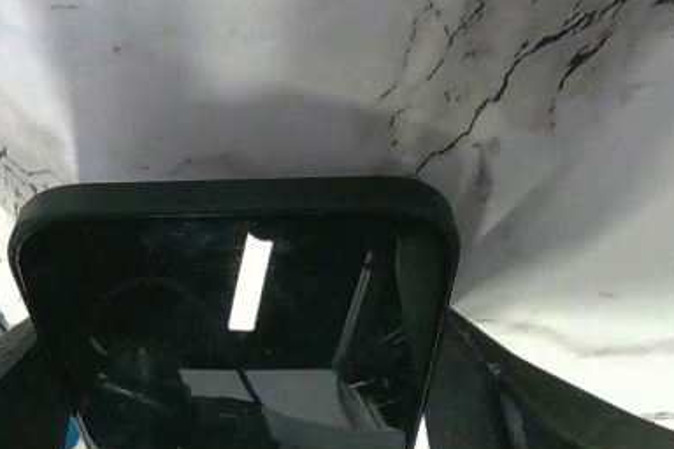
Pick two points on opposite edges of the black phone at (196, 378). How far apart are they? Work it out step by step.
True size ≈ 6.7 cm
Edges: (61, 382), (428, 373)
Size in the image = sqrt((428 - 61)^2 + (382 - 373)^2) = 367 px
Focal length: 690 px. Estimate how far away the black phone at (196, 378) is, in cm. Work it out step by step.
Distance from the camera = focal length * true size / size in the image = 690 * 6.7 / 367 = 12.6 cm
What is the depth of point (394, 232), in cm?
10.3
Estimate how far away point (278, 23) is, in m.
0.090
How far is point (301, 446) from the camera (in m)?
0.141
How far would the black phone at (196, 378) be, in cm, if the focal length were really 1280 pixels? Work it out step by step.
Distance from the camera = focal length * true size / size in the image = 1280 * 6.7 / 367 = 23.4 cm
